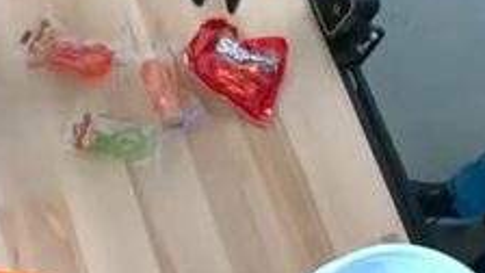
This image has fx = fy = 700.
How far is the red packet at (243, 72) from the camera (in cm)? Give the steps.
Real span: about 7.1 cm
Edge pixels: (187, 55), (280, 84)
Apparent span = sqrt((280 - 187)^2 + (84 - 55)^2) = 97 px
Distance = focal length * real span / apparent span = 700 * 7.1 / 97 = 51.2 cm
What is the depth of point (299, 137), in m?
0.529
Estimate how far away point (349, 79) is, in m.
0.565
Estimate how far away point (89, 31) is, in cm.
50.2
